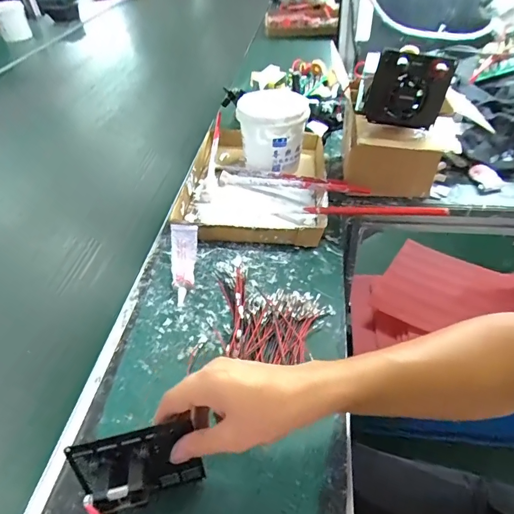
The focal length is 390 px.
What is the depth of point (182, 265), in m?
0.522
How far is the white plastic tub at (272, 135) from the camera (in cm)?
71.6
